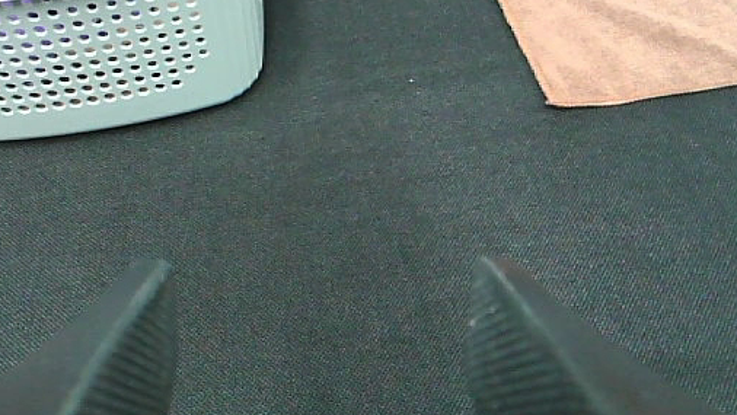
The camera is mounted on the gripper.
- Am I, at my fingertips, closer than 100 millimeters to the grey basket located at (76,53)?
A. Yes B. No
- B
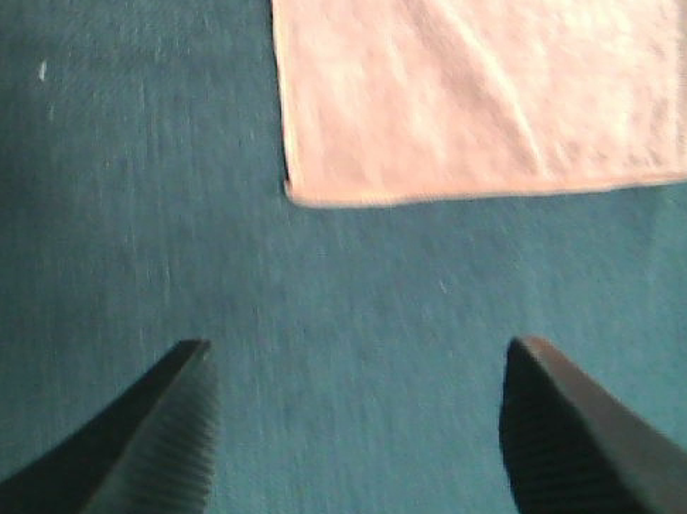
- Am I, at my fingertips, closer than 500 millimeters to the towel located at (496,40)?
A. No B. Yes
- B
